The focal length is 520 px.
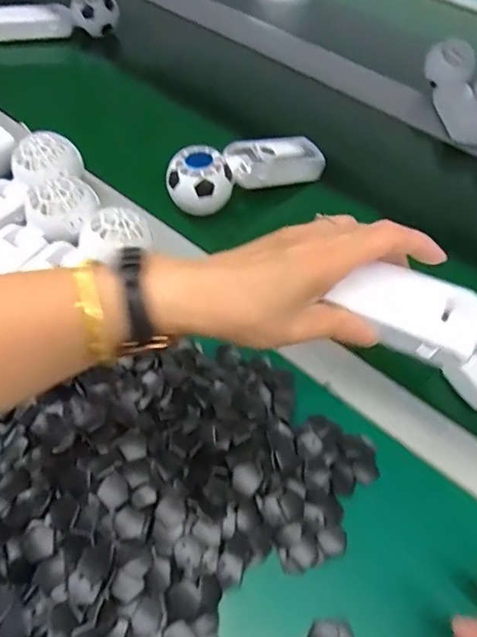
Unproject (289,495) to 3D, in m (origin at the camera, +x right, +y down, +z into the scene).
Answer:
(0.033, 0.114, 0.342)

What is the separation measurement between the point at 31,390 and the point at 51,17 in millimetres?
637

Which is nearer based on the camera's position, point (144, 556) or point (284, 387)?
point (144, 556)

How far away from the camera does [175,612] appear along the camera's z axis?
0.994ft

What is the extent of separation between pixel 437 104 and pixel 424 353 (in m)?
0.48

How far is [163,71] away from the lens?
73.5cm

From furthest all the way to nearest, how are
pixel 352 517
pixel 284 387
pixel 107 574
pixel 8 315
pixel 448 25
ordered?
pixel 448 25 > pixel 284 387 > pixel 352 517 > pixel 107 574 > pixel 8 315

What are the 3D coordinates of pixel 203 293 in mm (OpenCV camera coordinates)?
(-18, -13, 265)

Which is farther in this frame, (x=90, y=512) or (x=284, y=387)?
(x=284, y=387)

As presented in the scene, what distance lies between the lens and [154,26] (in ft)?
2.38

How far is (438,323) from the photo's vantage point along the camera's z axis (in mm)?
316

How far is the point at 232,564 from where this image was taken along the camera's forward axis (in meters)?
0.32

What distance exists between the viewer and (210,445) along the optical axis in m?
0.35

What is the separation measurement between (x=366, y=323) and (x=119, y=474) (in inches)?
7.06

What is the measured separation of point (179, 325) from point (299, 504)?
6.06 inches

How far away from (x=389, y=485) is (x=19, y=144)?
424 mm

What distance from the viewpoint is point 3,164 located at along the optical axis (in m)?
0.48

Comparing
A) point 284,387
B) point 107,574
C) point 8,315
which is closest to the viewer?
point 8,315

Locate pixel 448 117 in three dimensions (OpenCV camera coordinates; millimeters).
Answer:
(266, -255, 645)

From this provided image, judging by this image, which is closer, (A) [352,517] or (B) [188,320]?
(B) [188,320]

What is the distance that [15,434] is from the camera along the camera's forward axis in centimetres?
36.6

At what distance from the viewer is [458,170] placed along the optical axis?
660 millimetres
